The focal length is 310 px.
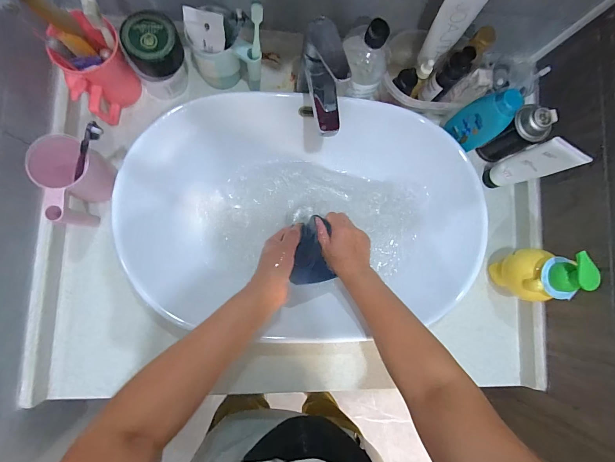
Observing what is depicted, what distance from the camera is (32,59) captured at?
421 mm

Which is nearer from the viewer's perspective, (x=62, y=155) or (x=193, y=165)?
(x=62, y=155)

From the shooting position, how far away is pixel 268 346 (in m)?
0.509

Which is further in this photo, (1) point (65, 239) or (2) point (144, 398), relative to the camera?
(1) point (65, 239)

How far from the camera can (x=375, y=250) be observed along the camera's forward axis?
60.4 centimetres

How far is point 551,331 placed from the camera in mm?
521

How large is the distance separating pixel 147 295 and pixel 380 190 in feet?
1.445

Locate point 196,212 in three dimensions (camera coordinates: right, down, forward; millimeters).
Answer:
(-194, -32, 540)

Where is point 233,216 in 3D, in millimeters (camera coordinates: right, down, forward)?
(-137, -27, 573)

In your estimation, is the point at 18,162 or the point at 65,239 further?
the point at 65,239

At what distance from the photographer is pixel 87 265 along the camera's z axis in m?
0.494

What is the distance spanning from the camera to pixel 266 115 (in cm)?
55.0

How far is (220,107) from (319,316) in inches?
15.17

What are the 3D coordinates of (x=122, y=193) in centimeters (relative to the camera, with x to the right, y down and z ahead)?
(-26.9, -5.4, 45.2)

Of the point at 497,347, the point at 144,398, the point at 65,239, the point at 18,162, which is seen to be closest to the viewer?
the point at 144,398

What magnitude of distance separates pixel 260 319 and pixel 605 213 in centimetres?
50.9

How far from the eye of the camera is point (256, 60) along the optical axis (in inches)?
18.16

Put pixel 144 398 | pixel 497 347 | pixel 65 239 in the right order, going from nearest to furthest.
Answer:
1. pixel 144 398
2. pixel 65 239
3. pixel 497 347

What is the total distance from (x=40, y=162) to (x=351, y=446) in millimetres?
579

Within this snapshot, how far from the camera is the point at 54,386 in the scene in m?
0.463

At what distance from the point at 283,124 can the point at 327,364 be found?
42.5cm

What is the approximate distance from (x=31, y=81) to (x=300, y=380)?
586 mm

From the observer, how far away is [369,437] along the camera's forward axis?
124.5 cm
